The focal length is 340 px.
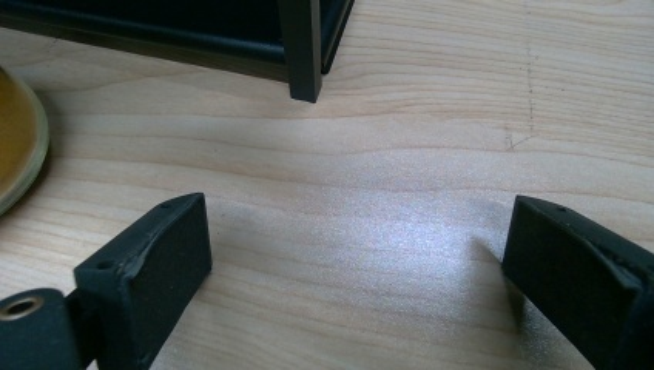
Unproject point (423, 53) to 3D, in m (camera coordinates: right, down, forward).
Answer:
(0.051, -0.069, 0.175)

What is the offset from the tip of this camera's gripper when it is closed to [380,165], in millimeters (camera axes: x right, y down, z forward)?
(15, -15, 35)

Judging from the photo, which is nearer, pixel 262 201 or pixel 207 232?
pixel 207 232

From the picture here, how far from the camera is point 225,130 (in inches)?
6.14

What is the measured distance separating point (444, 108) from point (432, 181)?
0.131ft

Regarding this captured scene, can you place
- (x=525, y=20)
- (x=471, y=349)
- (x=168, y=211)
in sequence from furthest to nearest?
(x=525, y=20)
(x=471, y=349)
(x=168, y=211)

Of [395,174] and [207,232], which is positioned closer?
[207,232]

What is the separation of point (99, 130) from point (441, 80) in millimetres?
166

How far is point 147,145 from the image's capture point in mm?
152

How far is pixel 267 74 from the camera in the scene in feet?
0.56

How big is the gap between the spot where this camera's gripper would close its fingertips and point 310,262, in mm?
33

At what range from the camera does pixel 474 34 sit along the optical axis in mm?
180

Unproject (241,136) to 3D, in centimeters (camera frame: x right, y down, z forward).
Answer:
(-3.9, -2.2, 15.5)

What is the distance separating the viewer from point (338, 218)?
5.40 inches

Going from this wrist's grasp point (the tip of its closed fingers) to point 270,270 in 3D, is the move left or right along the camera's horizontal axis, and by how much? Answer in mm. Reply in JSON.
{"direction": "left", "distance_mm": 30}

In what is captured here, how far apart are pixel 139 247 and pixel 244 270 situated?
67 millimetres

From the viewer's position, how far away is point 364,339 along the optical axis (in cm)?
11.9

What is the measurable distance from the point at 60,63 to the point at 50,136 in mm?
46

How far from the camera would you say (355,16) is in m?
0.19

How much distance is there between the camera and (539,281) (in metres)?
0.08

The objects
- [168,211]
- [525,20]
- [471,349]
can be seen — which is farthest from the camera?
[525,20]

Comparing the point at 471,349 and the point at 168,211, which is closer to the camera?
the point at 168,211

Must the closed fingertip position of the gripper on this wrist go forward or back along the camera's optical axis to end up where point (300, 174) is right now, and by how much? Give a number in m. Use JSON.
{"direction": "forward", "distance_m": 0.033}

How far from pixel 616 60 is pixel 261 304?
20.9 centimetres

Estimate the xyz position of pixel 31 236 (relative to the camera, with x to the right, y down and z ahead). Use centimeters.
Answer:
(-11.8, 2.1, 13.3)

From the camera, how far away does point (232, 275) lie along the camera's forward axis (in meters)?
0.13

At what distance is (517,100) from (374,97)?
0.07 metres
